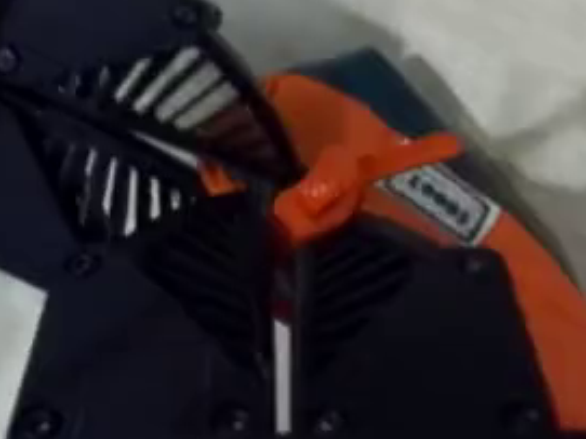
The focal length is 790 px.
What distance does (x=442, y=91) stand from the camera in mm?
311

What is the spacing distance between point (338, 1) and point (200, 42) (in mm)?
141

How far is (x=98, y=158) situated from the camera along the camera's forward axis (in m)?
0.206

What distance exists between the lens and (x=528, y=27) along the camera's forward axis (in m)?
0.297

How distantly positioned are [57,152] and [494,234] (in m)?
0.125

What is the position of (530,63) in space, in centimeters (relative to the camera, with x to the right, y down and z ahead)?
(9.0, -5.9, 29.9)

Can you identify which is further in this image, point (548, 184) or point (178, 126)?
point (548, 184)

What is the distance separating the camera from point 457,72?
30.9 cm

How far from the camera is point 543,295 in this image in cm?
23.2

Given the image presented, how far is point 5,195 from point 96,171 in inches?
0.92

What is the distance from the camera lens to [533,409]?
12.1 cm

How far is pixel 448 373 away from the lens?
0.418ft

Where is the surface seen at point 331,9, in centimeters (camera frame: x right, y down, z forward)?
(1.6, -8.8, 32.4)

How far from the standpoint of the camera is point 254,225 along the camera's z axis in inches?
6.84

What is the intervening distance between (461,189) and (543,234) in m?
0.077

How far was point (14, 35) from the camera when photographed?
191mm

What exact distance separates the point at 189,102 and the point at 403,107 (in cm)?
9.4

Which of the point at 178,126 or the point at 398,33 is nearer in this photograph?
the point at 178,126

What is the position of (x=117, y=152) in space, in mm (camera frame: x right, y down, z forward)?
(-46, -18, 206)

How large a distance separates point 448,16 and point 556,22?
0.133 ft
